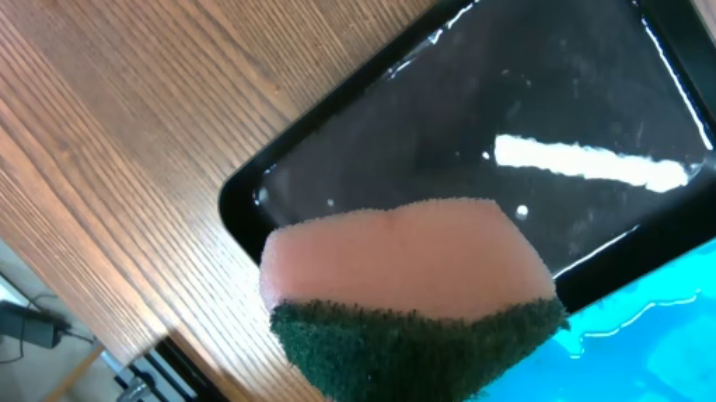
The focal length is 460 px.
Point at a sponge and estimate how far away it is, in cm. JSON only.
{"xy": [412, 303], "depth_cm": 6.9}
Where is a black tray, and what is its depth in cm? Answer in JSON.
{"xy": [575, 65], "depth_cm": 26.0}
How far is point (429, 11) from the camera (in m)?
0.240
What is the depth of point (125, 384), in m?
0.362
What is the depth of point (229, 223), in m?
0.281
